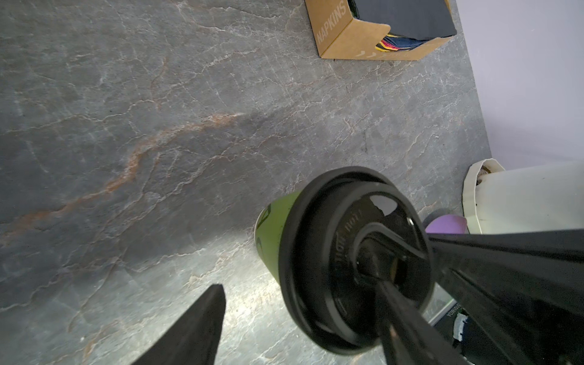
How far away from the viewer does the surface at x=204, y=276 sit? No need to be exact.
17 cm
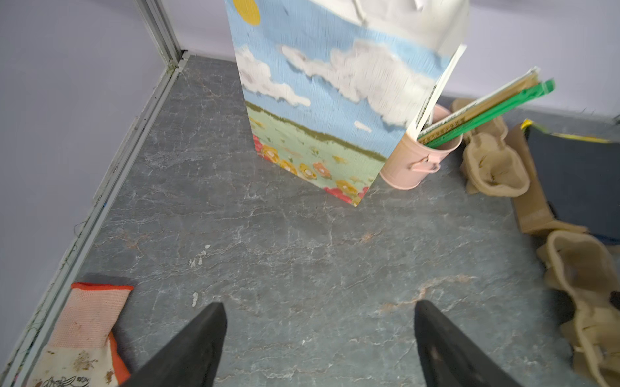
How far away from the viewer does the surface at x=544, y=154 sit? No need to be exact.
42 cm
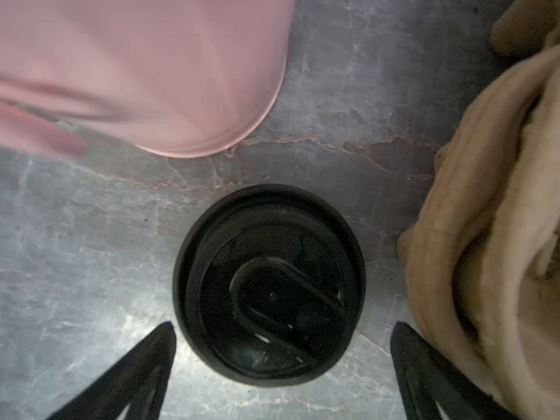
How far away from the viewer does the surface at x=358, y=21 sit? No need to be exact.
11 cm
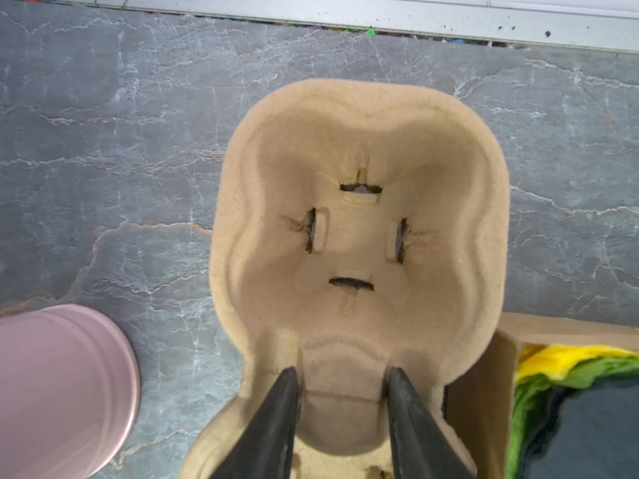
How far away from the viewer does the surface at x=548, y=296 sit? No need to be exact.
14 cm
